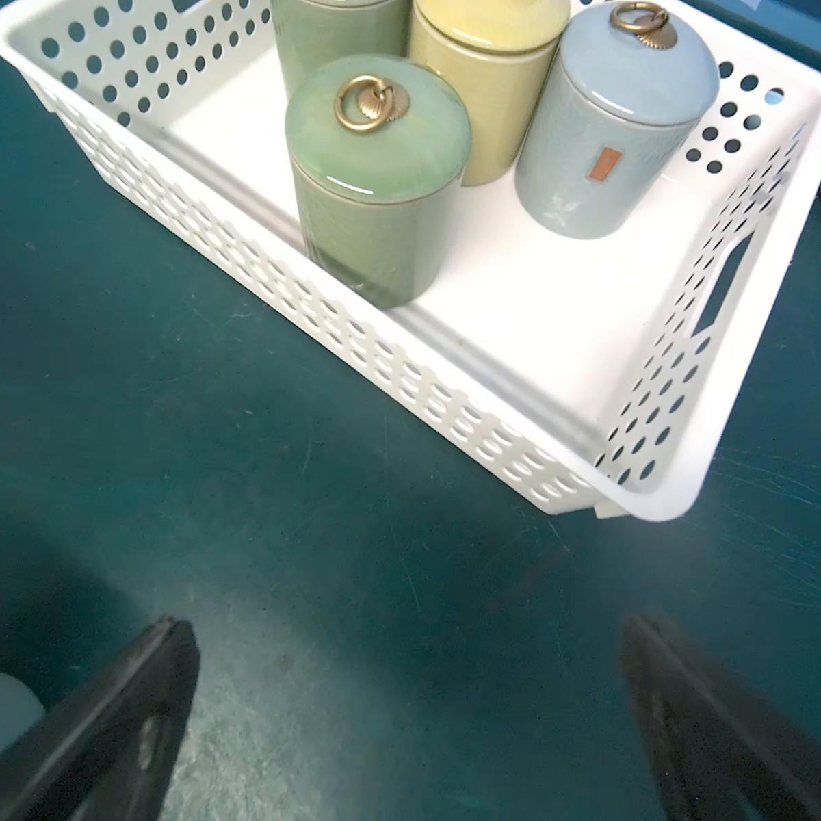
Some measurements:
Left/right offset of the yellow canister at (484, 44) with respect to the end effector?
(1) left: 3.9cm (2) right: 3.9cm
(2) right: 3.9cm
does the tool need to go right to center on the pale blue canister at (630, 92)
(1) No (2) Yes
(2) Yes
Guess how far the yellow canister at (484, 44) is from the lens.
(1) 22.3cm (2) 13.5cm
(1) 22.3cm
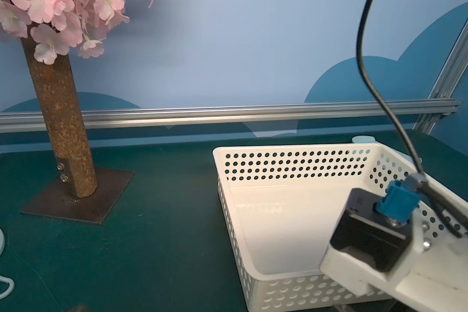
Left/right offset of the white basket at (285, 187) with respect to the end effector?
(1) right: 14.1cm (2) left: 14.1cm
(1) right: 14.1cm
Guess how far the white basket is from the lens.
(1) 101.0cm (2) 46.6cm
(2) 46.6cm
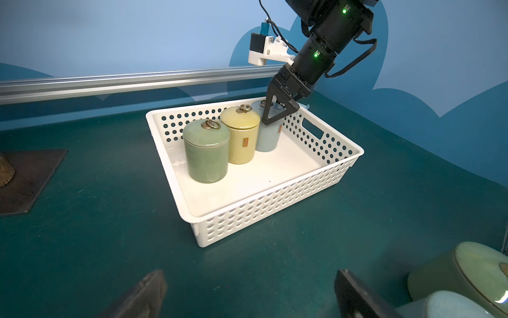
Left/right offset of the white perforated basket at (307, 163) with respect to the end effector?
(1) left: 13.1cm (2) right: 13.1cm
(2) right: 13.1cm
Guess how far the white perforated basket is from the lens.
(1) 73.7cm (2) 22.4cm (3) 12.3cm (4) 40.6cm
(4) 40.6cm
